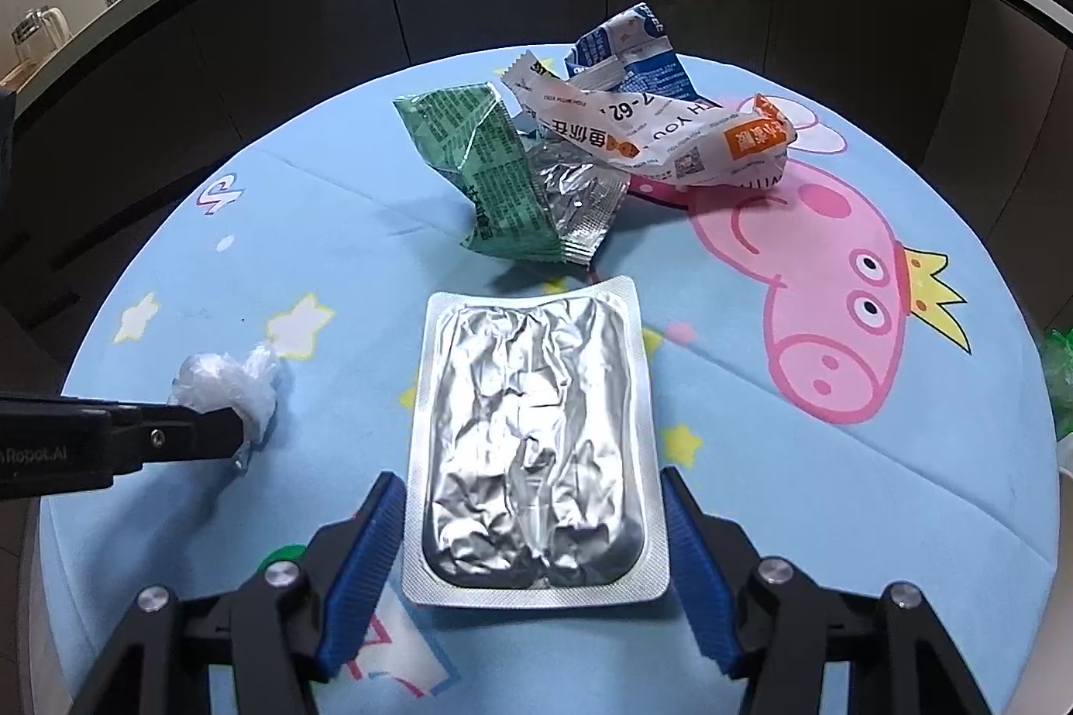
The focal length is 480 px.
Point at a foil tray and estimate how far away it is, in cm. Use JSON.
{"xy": [533, 446], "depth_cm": 12.0}
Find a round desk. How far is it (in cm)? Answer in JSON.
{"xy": [799, 538], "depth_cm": 11.8}
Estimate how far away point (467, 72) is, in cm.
33.0
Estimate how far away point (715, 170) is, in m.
0.187
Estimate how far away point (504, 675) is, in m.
0.108
